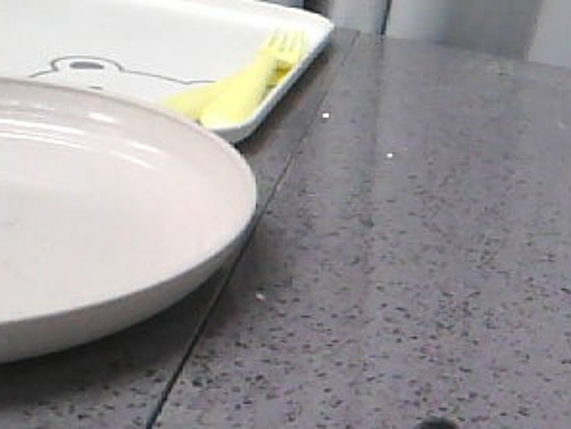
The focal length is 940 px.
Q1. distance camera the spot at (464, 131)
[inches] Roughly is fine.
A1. Maybe 20 in.

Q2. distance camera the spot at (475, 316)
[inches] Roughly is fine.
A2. Maybe 13 in.

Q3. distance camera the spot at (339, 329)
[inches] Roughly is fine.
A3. Maybe 12 in.

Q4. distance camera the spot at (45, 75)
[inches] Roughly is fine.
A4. Maybe 20 in.

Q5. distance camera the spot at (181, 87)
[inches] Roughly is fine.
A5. Maybe 20 in.

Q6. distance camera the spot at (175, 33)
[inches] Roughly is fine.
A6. Maybe 24 in.

